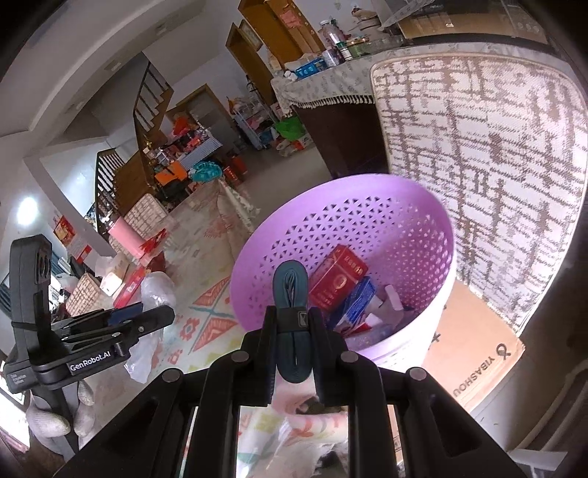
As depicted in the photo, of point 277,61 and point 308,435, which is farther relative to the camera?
point 277,61

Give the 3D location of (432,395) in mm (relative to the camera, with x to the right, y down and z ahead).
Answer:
(45, 45, 50)

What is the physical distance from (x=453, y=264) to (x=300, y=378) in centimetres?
11.4

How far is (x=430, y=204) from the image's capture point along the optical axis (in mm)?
176

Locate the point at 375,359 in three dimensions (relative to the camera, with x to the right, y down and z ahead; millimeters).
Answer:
(50, 62, 115)

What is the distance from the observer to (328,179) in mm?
1880

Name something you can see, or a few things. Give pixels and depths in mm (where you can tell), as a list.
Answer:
- bag [156, 291]: 178 mm
- cardboard box [474, 349]
- red box [338, 279]: 307 mm

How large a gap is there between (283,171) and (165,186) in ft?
5.048

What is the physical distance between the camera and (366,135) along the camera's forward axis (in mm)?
1362

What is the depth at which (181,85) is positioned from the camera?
133.30 inches

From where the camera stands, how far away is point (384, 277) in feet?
1.091

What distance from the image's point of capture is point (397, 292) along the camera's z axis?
0.328 metres

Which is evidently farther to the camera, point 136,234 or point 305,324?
point 136,234

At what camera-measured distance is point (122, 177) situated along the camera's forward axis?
11.222 feet

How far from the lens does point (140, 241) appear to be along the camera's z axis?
0.602 m

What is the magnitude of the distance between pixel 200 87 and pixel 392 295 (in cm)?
524.1

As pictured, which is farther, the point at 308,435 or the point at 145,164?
the point at 145,164

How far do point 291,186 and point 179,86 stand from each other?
393.8 cm
